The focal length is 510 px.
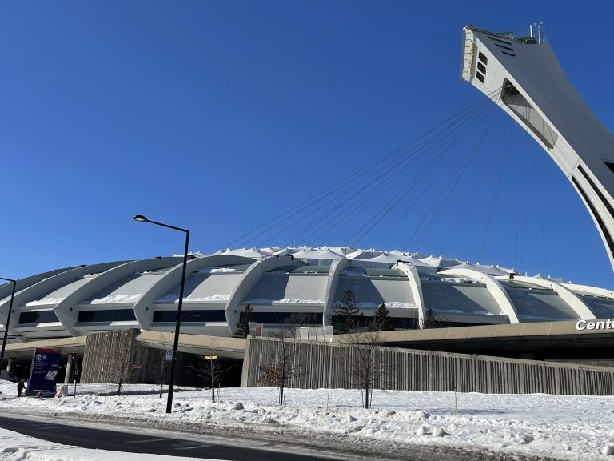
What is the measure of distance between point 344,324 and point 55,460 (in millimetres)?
42340

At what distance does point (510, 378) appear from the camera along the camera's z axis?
2503 centimetres

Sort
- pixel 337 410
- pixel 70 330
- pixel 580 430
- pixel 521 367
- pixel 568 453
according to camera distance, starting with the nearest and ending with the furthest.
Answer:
pixel 568 453, pixel 580 430, pixel 337 410, pixel 521 367, pixel 70 330

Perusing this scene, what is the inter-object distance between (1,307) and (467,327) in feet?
188

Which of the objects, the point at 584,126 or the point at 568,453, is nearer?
the point at 568,453

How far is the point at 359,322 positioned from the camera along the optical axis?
52482 mm

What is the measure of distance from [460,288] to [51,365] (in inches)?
1631

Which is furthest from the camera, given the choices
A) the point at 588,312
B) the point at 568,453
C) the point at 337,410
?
the point at 588,312

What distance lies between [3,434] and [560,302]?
55607 mm

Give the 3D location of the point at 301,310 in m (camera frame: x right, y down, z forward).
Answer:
(-0.56, 8.35, 53.53)

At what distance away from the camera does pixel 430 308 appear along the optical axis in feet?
173

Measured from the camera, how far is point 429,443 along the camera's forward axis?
1254 centimetres

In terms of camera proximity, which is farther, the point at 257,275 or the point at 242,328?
the point at 257,275

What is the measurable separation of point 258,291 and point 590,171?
38.3 metres

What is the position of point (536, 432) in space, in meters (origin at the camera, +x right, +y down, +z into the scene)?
(5.59, 4.91, 12.09)

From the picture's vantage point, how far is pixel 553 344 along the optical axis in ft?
97.6

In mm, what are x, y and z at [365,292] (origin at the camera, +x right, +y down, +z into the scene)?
(6682, 7015, 57679)

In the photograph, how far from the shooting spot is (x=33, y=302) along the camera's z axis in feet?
213

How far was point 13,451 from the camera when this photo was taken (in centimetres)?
716

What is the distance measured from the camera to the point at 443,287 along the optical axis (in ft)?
191

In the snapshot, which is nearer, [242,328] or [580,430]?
[580,430]

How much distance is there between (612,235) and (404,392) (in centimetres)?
3866

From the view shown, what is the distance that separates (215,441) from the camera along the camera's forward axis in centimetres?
1391
